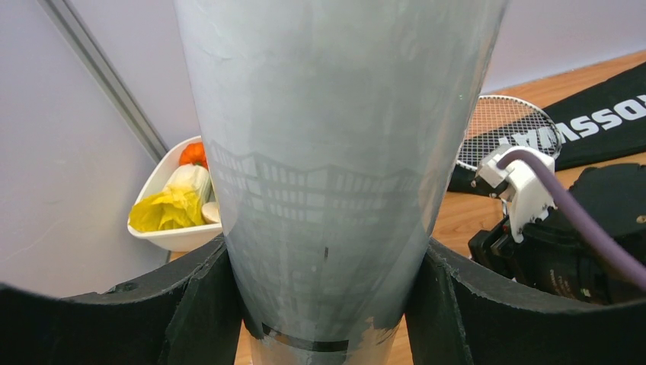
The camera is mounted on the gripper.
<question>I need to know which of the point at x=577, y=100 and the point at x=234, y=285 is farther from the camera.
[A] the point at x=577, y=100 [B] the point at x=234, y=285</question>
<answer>[A]</answer>
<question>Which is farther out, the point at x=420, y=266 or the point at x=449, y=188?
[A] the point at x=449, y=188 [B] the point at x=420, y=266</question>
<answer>[A]</answer>
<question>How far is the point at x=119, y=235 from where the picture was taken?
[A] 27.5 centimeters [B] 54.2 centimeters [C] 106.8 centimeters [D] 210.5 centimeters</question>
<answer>[B]</answer>
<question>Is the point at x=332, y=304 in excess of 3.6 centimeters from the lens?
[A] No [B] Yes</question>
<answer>[B]</answer>
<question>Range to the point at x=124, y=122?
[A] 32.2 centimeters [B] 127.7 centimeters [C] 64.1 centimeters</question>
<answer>[C]</answer>
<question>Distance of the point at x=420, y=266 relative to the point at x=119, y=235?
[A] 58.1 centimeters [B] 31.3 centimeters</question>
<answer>[A]</answer>
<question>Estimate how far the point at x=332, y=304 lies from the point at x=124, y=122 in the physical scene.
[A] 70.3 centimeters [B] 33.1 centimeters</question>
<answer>[A]</answer>
